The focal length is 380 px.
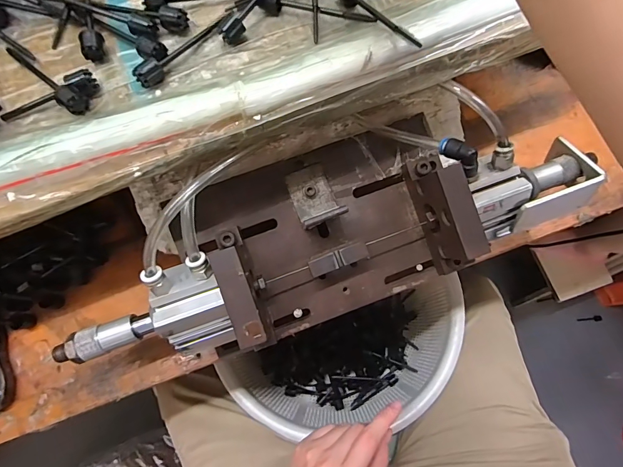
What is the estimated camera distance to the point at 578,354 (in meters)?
1.035

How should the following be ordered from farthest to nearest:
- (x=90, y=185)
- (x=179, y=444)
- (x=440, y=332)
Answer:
(x=440, y=332) > (x=179, y=444) > (x=90, y=185)

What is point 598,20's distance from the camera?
0.163 m

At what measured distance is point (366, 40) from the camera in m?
0.250

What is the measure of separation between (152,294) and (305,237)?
5.17 inches

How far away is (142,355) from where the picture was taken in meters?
0.348

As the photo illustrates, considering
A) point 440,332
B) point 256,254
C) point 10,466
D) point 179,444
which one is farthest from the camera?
point 10,466

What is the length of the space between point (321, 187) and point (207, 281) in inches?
4.95

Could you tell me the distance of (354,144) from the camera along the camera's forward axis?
339mm

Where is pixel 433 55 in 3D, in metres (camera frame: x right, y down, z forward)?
(0.085, -0.124, 0.260)

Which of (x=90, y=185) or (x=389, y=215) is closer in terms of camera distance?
(x=90, y=185)

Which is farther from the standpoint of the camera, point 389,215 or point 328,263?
point 389,215

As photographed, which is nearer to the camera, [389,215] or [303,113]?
[303,113]

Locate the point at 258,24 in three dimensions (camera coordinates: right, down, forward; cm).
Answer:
(-3.9, -15.4, 28.1)

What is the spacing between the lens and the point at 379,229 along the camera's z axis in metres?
0.336

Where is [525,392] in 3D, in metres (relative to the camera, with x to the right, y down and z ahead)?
(0.280, 0.208, 0.476)

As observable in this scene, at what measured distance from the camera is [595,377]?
100.1cm

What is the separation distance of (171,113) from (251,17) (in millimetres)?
106

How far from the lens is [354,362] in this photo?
59.9 centimetres

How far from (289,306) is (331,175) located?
0.401ft

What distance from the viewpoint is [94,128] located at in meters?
0.237

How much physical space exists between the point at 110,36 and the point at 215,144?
0.119 meters

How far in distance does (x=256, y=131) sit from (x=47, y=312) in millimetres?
278
